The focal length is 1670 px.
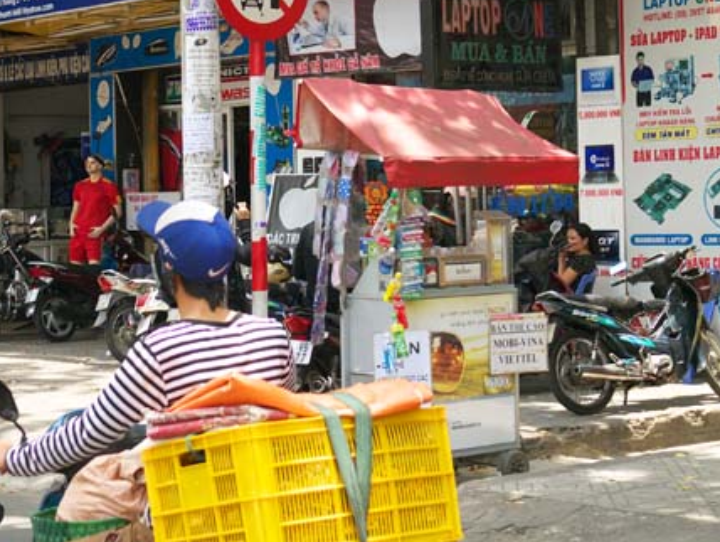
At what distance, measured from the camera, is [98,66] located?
775 inches

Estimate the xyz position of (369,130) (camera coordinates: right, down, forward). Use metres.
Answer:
(0.05, -0.77, 9.09)

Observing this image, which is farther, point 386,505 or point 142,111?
point 142,111

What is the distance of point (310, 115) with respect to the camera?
9.37 metres

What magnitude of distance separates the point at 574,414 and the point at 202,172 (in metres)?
4.00

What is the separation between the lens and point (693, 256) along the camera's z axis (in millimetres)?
13815

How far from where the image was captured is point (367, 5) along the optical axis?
15.1 metres

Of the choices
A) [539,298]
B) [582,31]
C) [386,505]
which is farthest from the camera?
[582,31]

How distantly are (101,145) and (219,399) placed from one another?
1615 centimetres

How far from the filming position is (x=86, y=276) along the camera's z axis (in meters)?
17.4

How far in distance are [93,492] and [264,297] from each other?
4.57 m

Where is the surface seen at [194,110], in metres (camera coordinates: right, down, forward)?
(-0.95, -0.92, 9.47)

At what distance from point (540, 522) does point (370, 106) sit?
99.9 inches

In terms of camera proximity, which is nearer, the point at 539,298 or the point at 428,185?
the point at 428,185

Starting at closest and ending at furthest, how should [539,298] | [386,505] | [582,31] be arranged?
1. [386,505]
2. [539,298]
3. [582,31]

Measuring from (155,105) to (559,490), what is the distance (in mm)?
11465

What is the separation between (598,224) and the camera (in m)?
14.4

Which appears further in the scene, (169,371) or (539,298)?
(539,298)

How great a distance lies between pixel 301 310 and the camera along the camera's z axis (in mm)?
12003

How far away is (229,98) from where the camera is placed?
17702 mm

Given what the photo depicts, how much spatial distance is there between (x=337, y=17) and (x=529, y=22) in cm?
201

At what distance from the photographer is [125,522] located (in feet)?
14.8

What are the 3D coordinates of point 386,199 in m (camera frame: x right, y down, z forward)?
(0.15, -0.41, 9.53)
